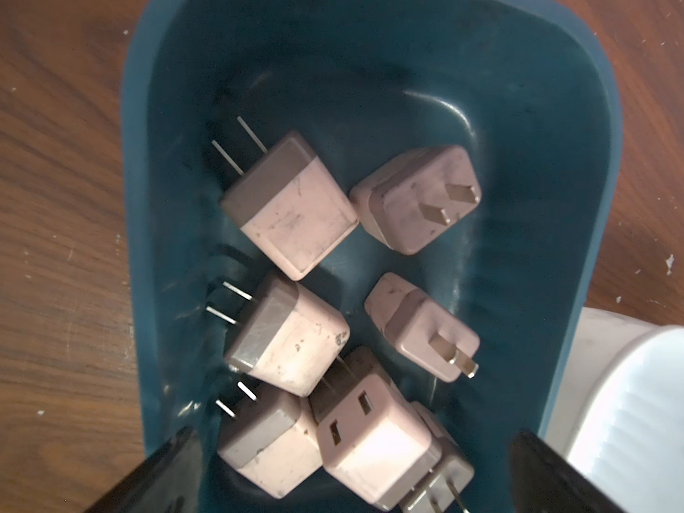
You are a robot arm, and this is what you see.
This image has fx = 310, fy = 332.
**Sideways distance, fingertips to the dark teal storage box at column 386, row 53?**
Right 1.5 centimetres.

**Hey, is the hand aimed at the pinkish-tan plug at column 414, row 323 to within about 5 centimetres? Reply YES or NO.**
YES.

**In the gripper frame, how far must I translate up or down so I'm aligned with the dark teal storage box at column 386, row 53?**
Up 9.4 centimetres.

**Compute the distance along the gripper's forward axis from the finger tips to the dark teal storage box at column 386, row 53.**
8.3 centimetres.

